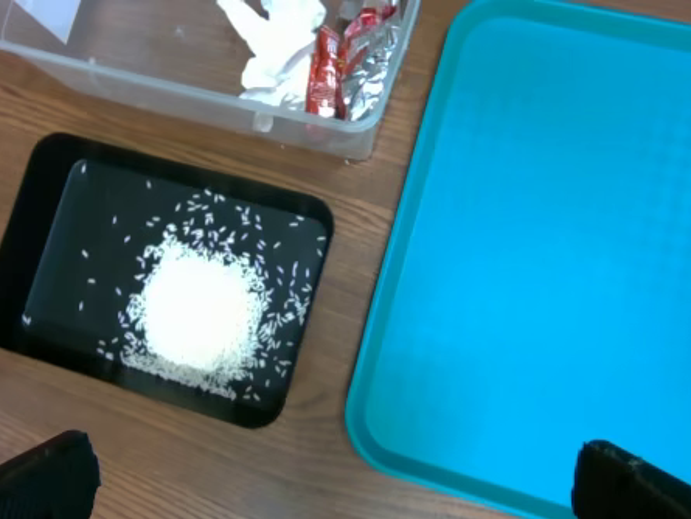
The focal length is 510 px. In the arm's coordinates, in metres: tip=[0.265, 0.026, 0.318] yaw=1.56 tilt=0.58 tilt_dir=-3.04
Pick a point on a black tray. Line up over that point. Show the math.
Black tray: pixel (129, 185)
Spot straight below the gripper: (366, 370)
Offset right in the image ≈ -0.212 m
Offset up in the image ≈ 0.161 m
Image right, in the arm's axes = (cos(yaw), sin(yaw)) = (cos(1.56), sin(1.56)) = (0.011, 1.000)
Image up, in the arm's axes = (-sin(yaw), cos(yaw)) = (-1.000, 0.011)
Move = offset right * image right + offset up * image up = -0.212 * (0.011, 1.000) + 0.161 * (-1.000, 0.011) = (-0.163, -0.210) m
New position = tip + move = (0.265, 0.026) + (-0.163, -0.210) = (0.102, -0.184) m
Distance to move = sqrt((-0.163)^2 + (-0.210)^2) = 0.266 m
Lined up already (within 0.02 m)? 0.266 >= 0.02, so no
